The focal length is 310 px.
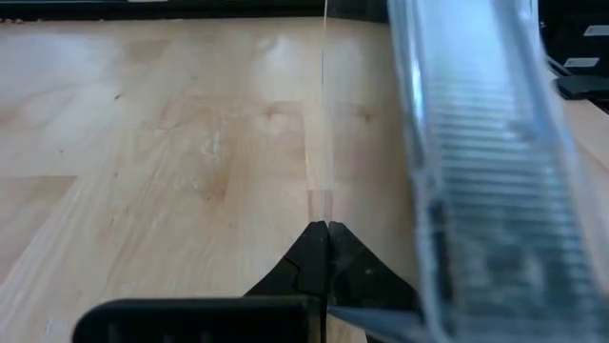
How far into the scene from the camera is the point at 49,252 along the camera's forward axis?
14.7 cm

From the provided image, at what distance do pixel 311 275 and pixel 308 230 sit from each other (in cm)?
2.9

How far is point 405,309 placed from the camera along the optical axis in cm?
5.8

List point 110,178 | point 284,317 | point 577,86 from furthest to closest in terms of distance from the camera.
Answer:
point 577,86 → point 110,178 → point 284,317

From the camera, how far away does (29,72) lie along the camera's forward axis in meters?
0.27

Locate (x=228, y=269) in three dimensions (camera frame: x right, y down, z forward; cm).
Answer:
(-3.6, 4.4, 14.3)

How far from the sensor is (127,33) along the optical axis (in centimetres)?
33.1

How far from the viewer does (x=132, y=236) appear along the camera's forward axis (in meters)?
0.15

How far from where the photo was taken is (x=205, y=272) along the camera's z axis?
14.2 centimetres

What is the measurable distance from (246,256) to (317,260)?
80 millimetres

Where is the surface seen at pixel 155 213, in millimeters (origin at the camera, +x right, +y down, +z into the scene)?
(-81, 21, 164)

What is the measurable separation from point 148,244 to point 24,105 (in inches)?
7.33

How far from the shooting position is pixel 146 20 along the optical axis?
358 mm

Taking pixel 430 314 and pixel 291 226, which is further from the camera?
pixel 291 226

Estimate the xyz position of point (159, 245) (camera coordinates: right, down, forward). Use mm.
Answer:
(-73, 35, 151)

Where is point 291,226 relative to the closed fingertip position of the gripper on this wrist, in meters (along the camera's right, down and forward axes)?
(-0.018, 0.006, 0.043)

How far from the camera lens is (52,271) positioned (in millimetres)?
140

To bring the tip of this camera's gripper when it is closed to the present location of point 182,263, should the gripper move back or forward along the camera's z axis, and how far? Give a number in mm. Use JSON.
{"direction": "forward", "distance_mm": 35}

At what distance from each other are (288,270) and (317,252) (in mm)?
12

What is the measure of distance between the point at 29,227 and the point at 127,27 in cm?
27.6

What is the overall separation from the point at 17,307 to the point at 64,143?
0.368 ft

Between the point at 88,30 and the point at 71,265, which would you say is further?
the point at 88,30

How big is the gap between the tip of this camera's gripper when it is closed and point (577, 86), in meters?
0.27

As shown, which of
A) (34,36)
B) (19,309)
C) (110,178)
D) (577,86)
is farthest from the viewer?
(34,36)

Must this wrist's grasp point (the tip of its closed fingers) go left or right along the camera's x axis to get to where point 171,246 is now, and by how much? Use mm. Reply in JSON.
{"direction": "left", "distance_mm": 77}

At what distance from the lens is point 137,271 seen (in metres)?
0.14

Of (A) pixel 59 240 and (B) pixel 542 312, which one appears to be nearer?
(B) pixel 542 312
